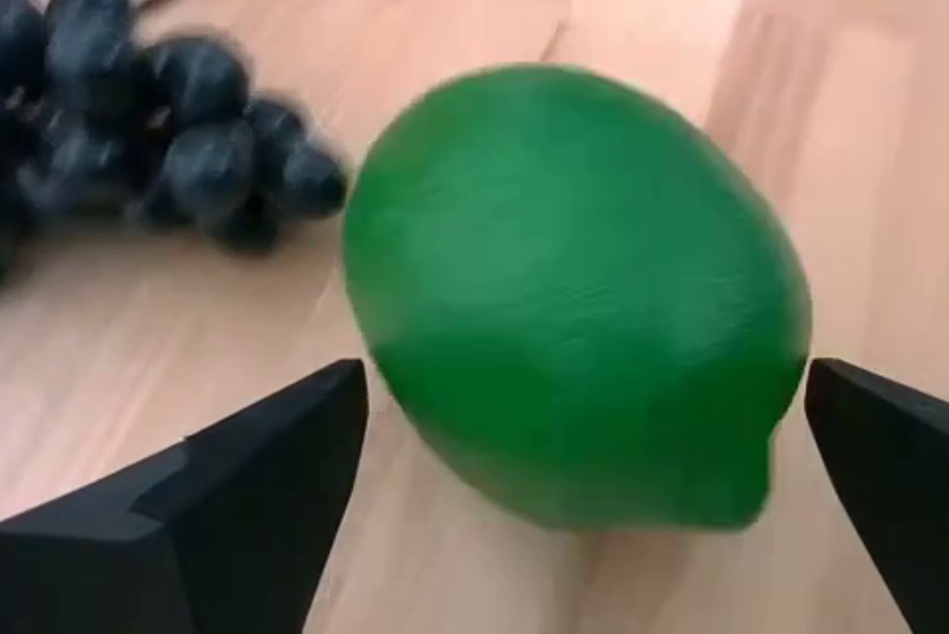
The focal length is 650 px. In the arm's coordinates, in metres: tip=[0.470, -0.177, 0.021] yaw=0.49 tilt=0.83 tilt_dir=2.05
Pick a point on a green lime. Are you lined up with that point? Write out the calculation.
Green lime: pixel (576, 293)
Where the gripper would land if lowered straight down: (584, 395)
Offset right in the image ≈ -0.004 m
Offset up in the image ≈ 0.002 m
Image right, in the arm's axes = (cos(yaw), sin(yaw)) = (cos(0.49), sin(0.49)) = (0.882, 0.471)
Image up, in the arm's axes = (-sin(yaw), cos(yaw)) = (-0.471, 0.882)
Move = offset right × image right + offset up × image up = -0.004 × (0.882, 0.471) + 0.002 × (-0.471, 0.882) = (-0.004, 0.000) m
Target = tip + move = (0.470, -0.177) + (-0.004, 0.000) = (0.466, -0.177) m
Distance to move = √((-0.004)² + 0.000²) = 0.004 m
Lined up (within 0.02 m)? 0.004 < 0.02, so yes
